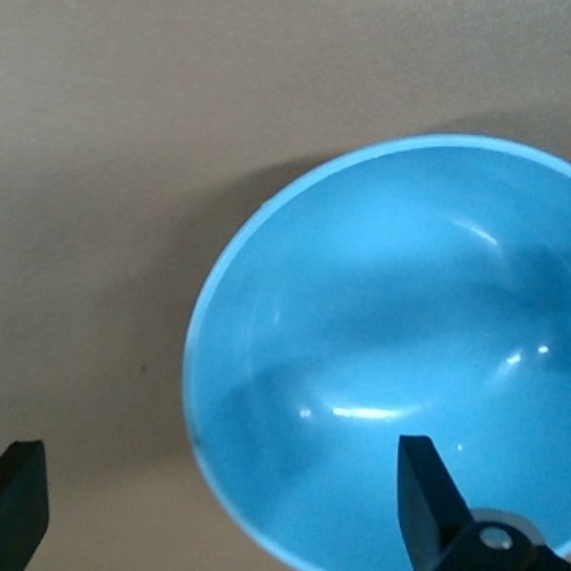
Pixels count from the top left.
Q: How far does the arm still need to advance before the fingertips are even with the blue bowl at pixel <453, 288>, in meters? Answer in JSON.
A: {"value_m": 0.049}
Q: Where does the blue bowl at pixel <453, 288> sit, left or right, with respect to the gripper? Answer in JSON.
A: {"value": "right"}
